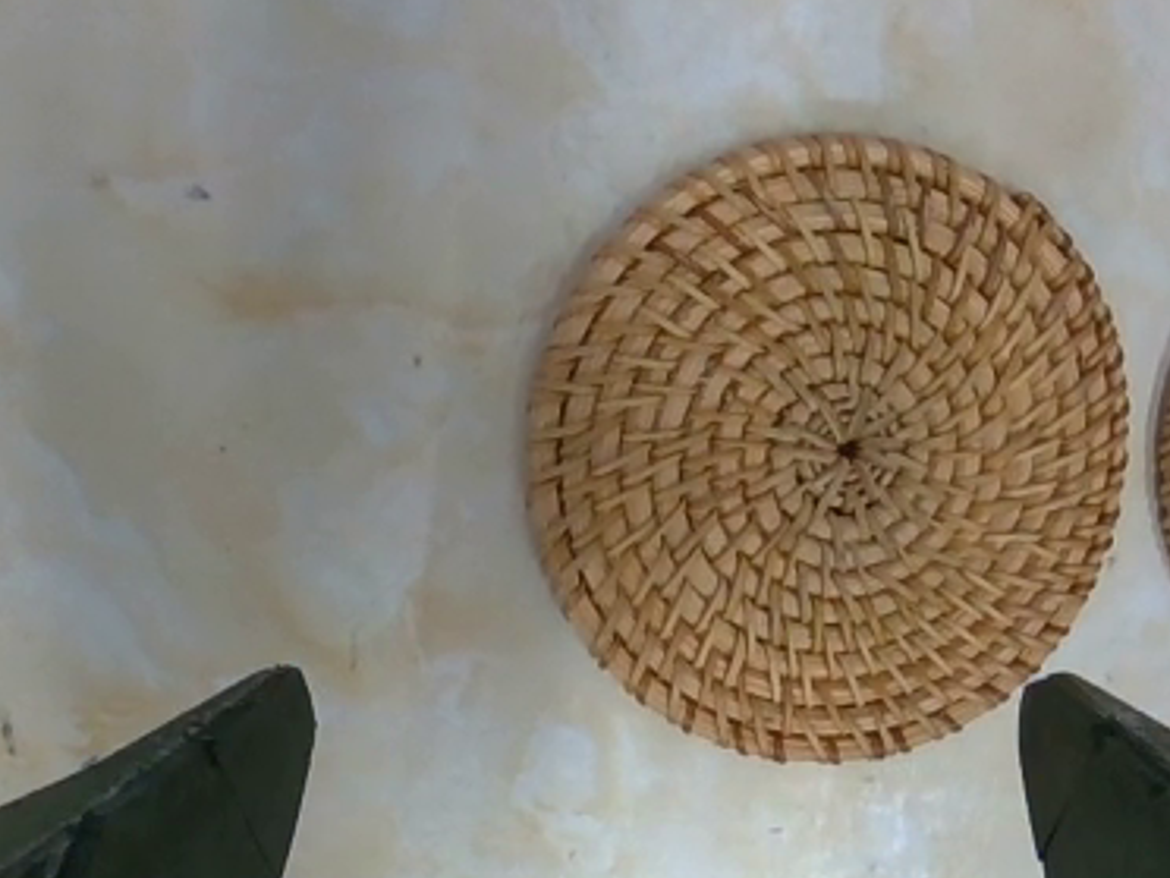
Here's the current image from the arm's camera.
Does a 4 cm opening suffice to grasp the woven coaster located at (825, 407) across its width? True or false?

false

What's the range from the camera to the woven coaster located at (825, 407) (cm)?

The distance between the lens and the woven coaster located at (825, 407) is 21 cm.

